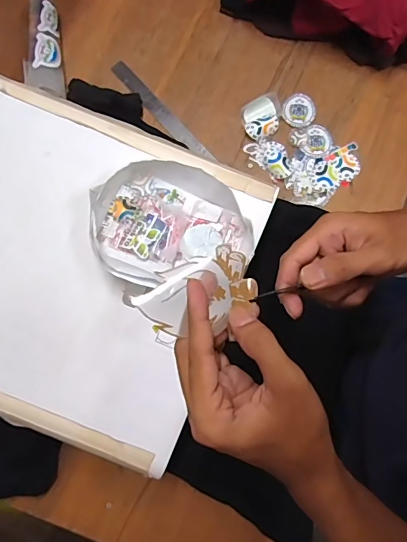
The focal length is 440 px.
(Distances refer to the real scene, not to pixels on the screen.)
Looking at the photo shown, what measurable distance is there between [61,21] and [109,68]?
13.2cm

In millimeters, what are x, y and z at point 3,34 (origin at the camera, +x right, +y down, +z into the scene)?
(-364, -441, 864)

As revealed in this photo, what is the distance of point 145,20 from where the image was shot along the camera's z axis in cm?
83.8

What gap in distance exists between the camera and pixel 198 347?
0.909 ft

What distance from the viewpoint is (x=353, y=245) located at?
0.33 m

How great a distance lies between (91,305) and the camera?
1.892ft

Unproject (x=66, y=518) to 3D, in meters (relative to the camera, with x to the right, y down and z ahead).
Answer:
(-0.194, 0.360, 0.668)

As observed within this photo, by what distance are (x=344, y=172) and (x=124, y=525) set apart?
2.192 feet

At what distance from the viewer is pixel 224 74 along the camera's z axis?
801 millimetres

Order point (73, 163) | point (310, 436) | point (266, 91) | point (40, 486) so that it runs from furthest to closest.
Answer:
point (266, 91) > point (40, 486) > point (73, 163) > point (310, 436)

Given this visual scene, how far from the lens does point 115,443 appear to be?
0.54 meters

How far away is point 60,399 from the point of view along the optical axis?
21.90 inches

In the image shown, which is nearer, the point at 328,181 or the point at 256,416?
the point at 256,416

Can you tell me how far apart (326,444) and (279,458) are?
0.104ft

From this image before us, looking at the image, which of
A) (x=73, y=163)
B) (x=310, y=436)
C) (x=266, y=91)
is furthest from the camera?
(x=266, y=91)

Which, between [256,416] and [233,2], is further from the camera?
[233,2]

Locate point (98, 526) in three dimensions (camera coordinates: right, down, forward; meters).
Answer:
(-0.149, 0.375, 0.668)

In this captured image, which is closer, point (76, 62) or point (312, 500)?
point (312, 500)

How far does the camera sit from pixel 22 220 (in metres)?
0.60

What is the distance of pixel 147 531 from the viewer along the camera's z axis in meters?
0.67

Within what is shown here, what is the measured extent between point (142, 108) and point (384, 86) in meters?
0.44

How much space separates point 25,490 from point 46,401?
211mm

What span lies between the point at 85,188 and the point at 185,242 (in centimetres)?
15.3
